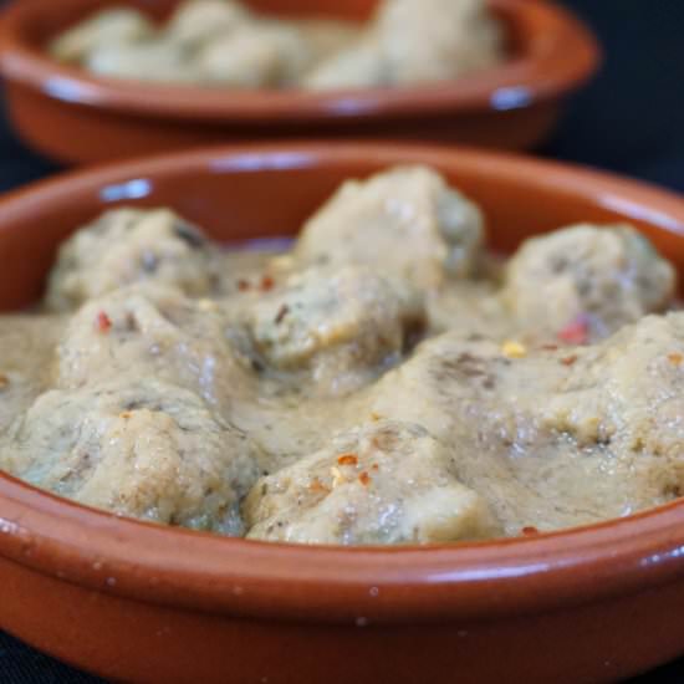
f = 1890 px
What's the distance from my viewpoint to the meatball at <369, 494>? Report lengths in centimeters. Number only. 31.0
Is pixel <534, 420> at less than 70 centimetres from the camera? Yes.
How far apart are the meatball at <369, 494> and pixel <534, 420> in real space, point to point? Report lengths in centimeters. Number only. 4.9
whats closer to the camera pixel <131, 343> or pixel <332, 522> pixel <332, 522>
How far do you reckon pixel <332, 522> is from pixel <131, 343>? Report lengths in centimeters. Number only. 7.2
If I'm looking through this camera, how far away is pixel <0, 383>? Report lengths in centimeters. Number only. 36.7
